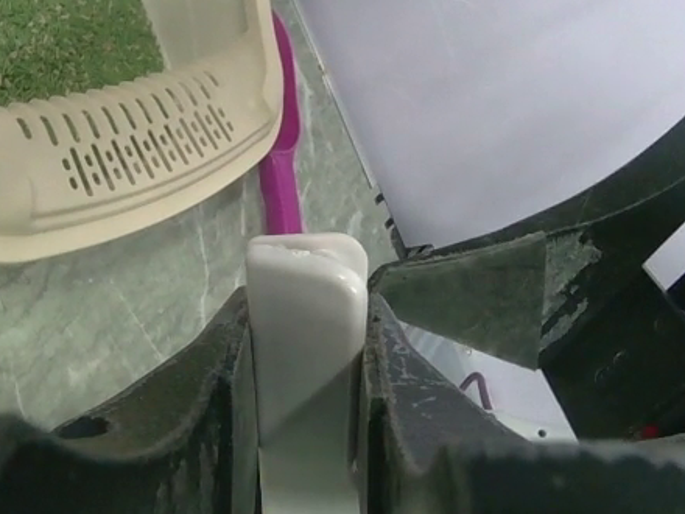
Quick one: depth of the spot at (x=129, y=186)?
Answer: The depth is 342 mm.
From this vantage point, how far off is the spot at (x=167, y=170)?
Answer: Looks like 363 mm.
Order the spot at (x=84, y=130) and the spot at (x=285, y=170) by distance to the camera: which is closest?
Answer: Pretty sure it's the spot at (x=84, y=130).
